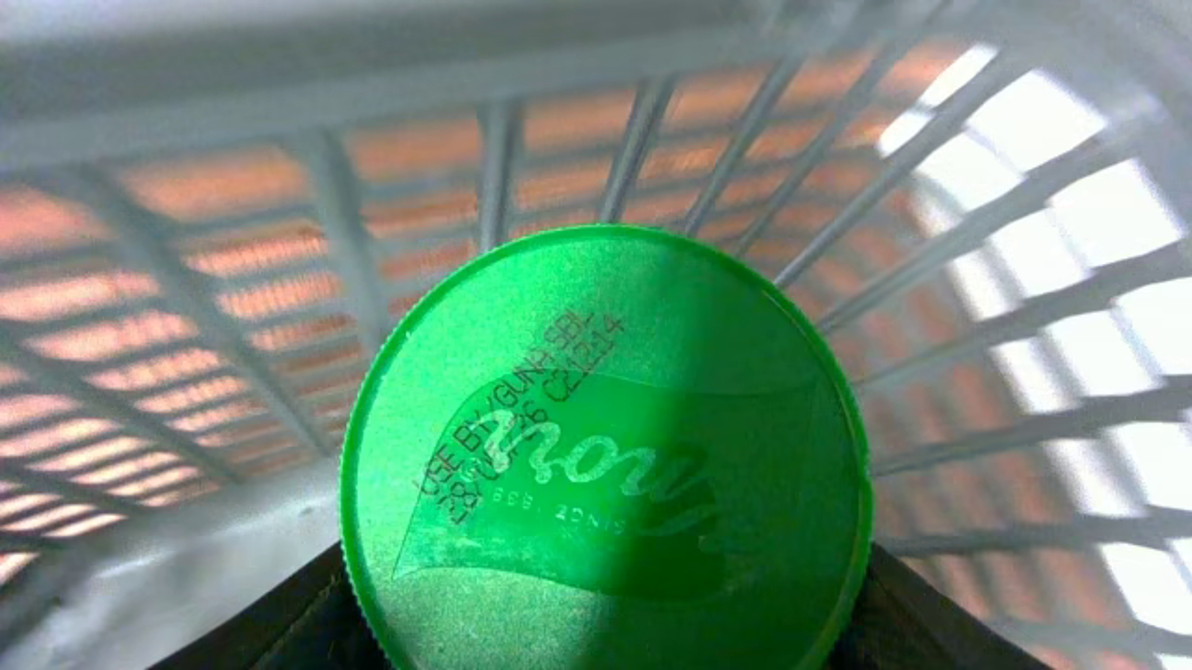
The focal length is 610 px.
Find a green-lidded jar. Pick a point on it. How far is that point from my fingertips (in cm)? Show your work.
Where the fingertips would meet: pixel (594, 549), depth ≈ 9.5 cm
Green-lidded jar: pixel (606, 494), depth ≈ 7.4 cm
Ahead = object depth - fingertip depth = 7.4 - 9.5 = -2.1 cm
Right of the fingertips ≈ 0.2 cm
Down from the fingertips ≈ -1.4 cm
Distance = √(ahead² + right² + down²) = √((-2.1)² + 0.2² + (-1.4)²) = 2.5 cm
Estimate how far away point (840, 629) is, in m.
0.072
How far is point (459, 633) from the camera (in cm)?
7.0
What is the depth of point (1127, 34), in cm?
15.5
